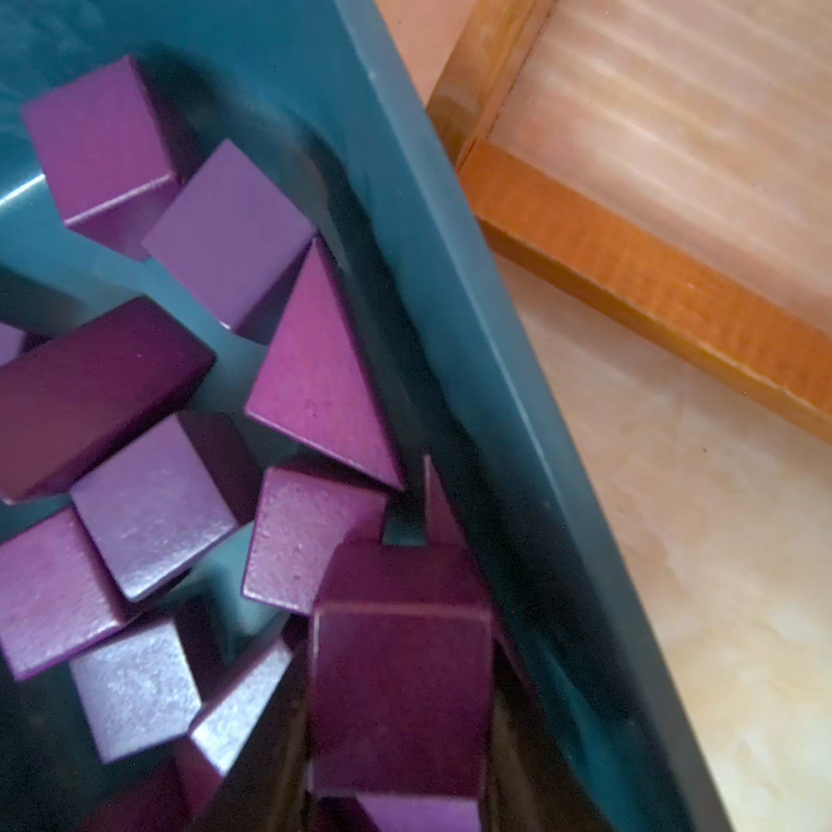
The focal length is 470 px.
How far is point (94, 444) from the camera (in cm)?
11.0
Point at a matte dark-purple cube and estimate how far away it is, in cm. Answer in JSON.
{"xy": [174, 492], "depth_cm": 10.8}
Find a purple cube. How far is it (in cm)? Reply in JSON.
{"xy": [229, 238], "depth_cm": 10.8}
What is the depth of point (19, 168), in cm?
13.5
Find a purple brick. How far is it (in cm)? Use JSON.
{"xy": [44, 417], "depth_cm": 10.7}
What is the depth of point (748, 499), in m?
0.134
